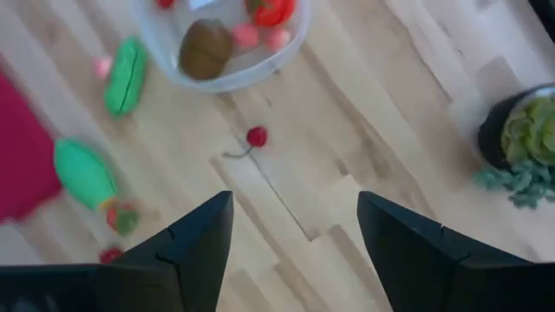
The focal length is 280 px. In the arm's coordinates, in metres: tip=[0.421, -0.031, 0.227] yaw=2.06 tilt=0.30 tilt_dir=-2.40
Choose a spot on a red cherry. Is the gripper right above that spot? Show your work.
Red cherry: at (257, 135)
Going straight down, the gripper lands at: (300, 159)
Offset right in the picture ~ -0.048 m
Offset up in the picture ~ 0.028 m
Picture right, in the arm's axes = (cos(yaw), sin(yaw)) = (cos(2.06), sin(2.06)) = (-0.470, 0.883)
Picture up, in the arm's axes = (-sin(yaw), cos(yaw)) = (-0.883, -0.470)
Move = offset right * picture right + offset up * picture up = -0.048 * (-0.470, 0.883) + 0.028 * (-0.883, -0.470) = (-0.002, -0.056) m
Target = tip + move = (0.421, -0.031) + (-0.002, -0.056) = (0.419, -0.087) m
Distance to move = sqrt((-0.002)**2 + (-0.056)**2) = 0.056 m
Lined up (within 0.02 m)? 0.056 >= 0.02, so no
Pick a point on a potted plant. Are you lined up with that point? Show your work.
Potted plant: at (517, 129)
Going straight down, the gripper lands at: (300, 159)
Offset right in the picture ~ 0.199 m
Offset up in the picture ~ 0.035 m
Picture right, in the arm's axes = (cos(yaw), sin(yaw)) = (cos(2.06), sin(2.06)) = (-0.470, 0.883)
Picture up, in the arm's axes = (-sin(yaw), cos(yaw)) = (-0.883, -0.470)
Move = offset right * picture right + offset up * picture up = 0.199 * (-0.470, 0.883) + 0.035 * (-0.883, -0.470) = (-0.124, 0.159) m
Target = tip + move = (0.421, -0.031) + (-0.124, 0.159) = (0.297, 0.128) m
Distance to move = sqrt((-0.124)**2 + 0.159**2) = 0.202 m
Lined up (within 0.02 m)? 0.202 >= 0.02, so no
